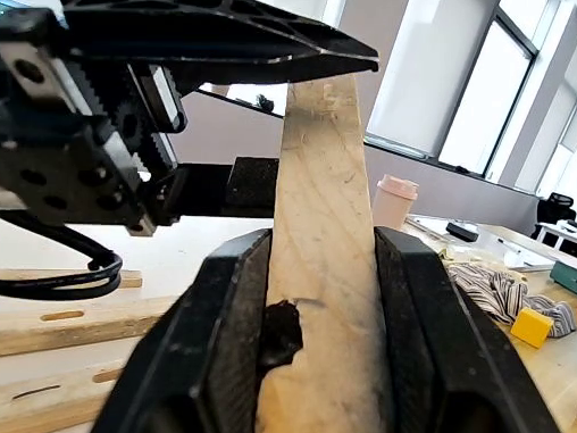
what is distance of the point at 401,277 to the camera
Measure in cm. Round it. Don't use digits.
seven centimetres
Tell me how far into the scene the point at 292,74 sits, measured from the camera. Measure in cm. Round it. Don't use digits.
twelve centimetres
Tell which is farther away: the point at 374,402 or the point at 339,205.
the point at 339,205
